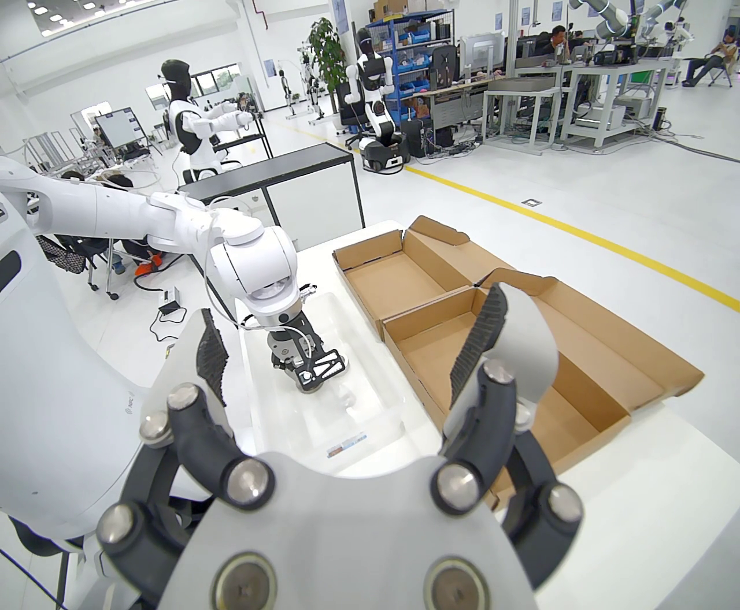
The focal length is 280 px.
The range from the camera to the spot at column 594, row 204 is 220 cm.
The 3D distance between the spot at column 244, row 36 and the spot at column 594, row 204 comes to 618 cm.
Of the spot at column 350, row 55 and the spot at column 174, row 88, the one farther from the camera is the spot at column 350, row 55.
